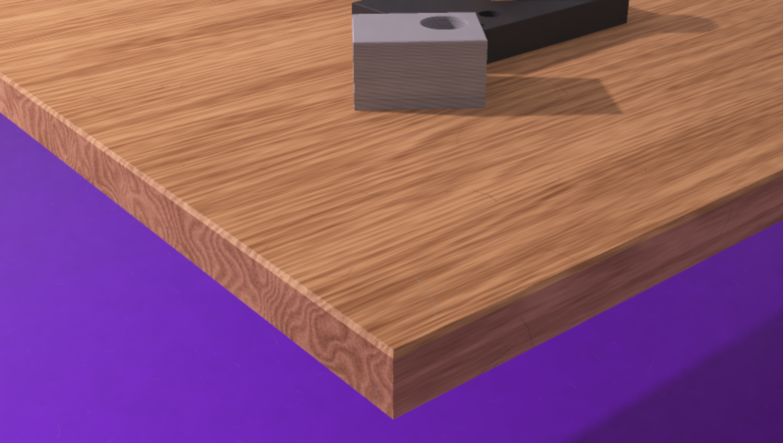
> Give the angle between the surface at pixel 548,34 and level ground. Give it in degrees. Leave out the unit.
90
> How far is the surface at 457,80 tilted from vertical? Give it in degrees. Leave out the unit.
0
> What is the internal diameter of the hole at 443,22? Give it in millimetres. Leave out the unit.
27
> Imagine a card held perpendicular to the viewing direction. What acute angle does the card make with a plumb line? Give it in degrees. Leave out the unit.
27
